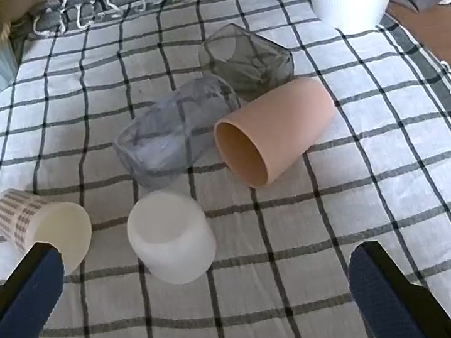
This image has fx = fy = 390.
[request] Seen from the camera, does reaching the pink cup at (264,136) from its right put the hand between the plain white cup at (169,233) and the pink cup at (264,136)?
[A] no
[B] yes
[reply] A
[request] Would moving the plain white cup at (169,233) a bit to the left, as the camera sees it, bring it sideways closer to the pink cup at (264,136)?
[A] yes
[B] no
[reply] B
